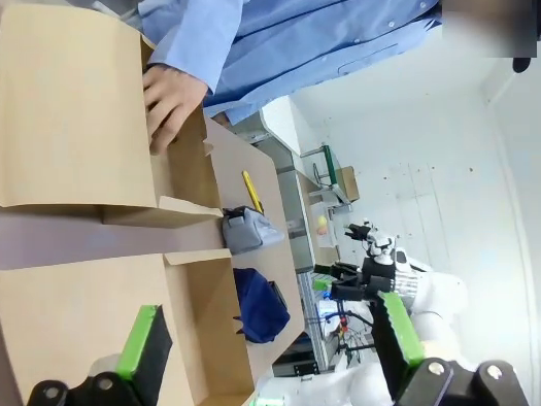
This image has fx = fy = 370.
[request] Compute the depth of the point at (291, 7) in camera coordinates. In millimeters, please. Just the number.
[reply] 636
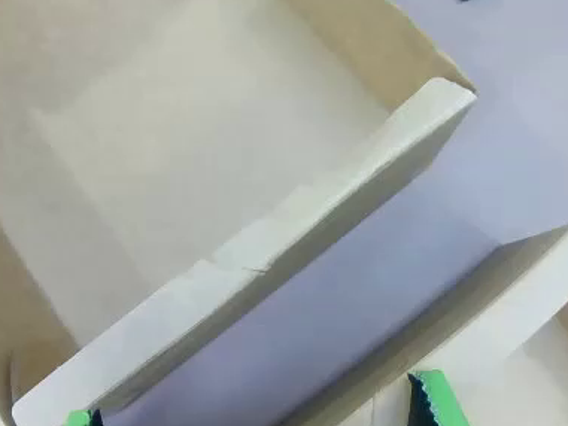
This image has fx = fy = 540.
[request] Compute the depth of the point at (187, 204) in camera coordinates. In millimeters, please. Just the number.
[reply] 246
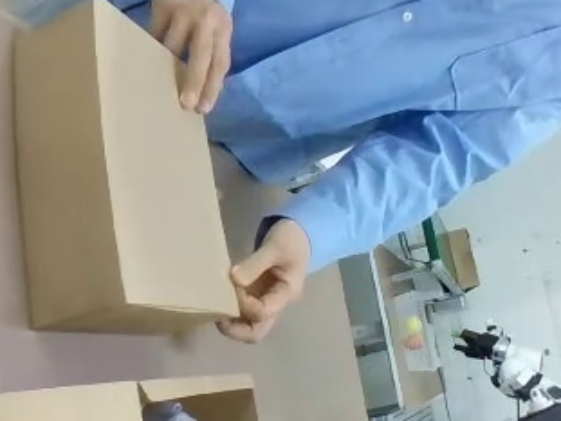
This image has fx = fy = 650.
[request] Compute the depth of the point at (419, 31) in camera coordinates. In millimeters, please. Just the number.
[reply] 664
